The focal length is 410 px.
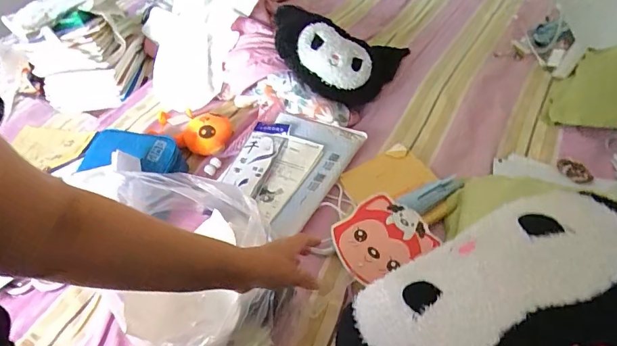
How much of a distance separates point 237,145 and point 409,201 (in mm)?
479

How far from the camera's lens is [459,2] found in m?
1.56

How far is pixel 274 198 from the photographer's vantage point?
35.61 inches

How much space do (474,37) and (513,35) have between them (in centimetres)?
20.3

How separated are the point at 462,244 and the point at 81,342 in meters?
0.68

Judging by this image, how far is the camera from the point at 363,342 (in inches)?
19.33

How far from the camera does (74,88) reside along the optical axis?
1391 millimetres

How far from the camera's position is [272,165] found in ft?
3.29

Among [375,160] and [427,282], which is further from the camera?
[375,160]

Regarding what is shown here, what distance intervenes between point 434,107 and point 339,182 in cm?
29.1

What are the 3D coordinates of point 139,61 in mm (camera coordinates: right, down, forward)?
(-596, -393, 1454)

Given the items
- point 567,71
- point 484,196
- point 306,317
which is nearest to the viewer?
point 306,317

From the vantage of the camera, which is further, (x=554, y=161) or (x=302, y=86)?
(x=302, y=86)

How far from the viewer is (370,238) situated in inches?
29.13

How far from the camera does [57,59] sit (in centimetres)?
141.0

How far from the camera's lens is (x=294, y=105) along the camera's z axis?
1155mm

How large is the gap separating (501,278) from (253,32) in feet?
4.29

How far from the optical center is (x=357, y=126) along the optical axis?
1062mm

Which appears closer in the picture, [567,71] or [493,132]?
[493,132]

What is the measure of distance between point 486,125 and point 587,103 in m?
0.23

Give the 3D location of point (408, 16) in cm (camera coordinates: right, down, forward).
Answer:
(39.9, -62.6, 164.6)

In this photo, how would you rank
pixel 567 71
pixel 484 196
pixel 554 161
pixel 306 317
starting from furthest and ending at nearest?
pixel 567 71 → pixel 554 161 → pixel 484 196 → pixel 306 317

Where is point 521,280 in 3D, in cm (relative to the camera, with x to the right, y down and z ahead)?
(23.4, 11.8, 45.2)
